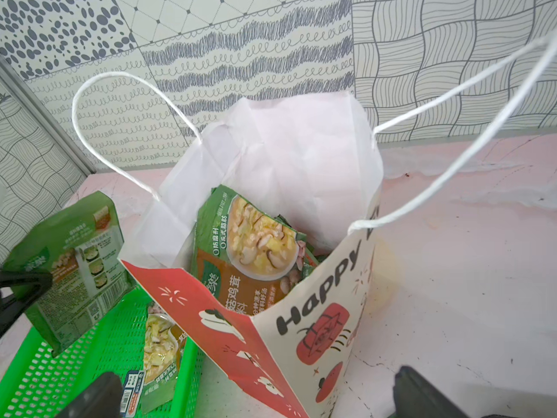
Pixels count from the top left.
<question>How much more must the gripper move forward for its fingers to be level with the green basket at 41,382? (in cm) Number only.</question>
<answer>19.2</answer>
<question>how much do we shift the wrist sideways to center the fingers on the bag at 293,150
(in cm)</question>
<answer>4.0 right</answer>
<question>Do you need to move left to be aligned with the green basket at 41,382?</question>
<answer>yep</answer>
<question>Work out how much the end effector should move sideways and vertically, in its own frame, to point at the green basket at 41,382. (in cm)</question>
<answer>29.1 left and 27.3 down</answer>
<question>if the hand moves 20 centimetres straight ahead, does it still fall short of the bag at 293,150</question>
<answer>yep</answer>
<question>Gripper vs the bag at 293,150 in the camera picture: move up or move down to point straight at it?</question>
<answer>up</answer>
